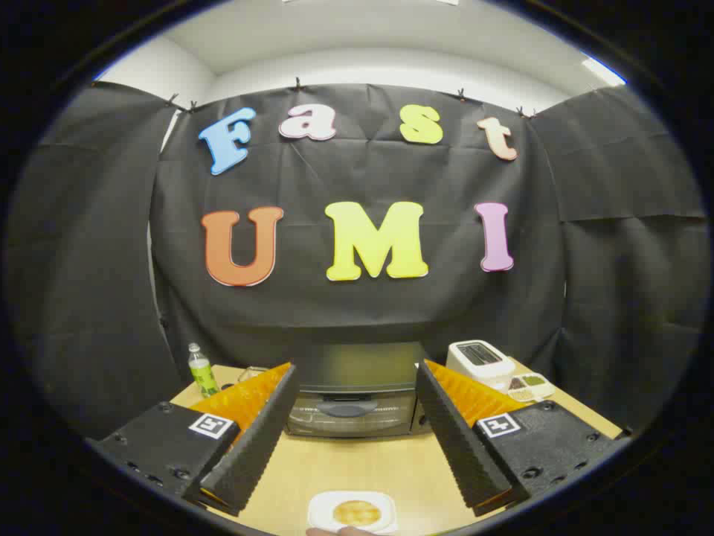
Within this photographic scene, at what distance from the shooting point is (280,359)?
2.449 ft

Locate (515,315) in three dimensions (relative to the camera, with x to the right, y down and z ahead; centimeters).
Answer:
(66.0, 22.2, 81.5)

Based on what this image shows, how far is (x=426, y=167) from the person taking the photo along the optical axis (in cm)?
83.9

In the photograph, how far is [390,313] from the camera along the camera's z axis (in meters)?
0.777

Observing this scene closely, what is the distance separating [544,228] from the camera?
2.644 ft

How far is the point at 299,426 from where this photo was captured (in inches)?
14.61

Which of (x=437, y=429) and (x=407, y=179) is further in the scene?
(x=407, y=179)

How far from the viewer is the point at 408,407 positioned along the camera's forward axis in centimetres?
36.6

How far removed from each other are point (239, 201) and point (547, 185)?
1362mm

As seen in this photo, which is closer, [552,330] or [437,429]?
[437,429]

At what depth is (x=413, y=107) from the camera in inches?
32.51

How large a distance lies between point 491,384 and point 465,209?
708 millimetres

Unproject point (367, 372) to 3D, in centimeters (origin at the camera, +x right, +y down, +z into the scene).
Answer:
(2.1, 23.9, 43.6)

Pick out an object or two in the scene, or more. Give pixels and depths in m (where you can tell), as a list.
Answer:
- small white plate (323,515)
- worktop (369,469)
- small dish (530,385): 0.467 m

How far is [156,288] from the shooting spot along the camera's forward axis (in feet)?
2.325

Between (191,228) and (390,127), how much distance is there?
3.021 ft

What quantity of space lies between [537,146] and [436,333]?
1199mm
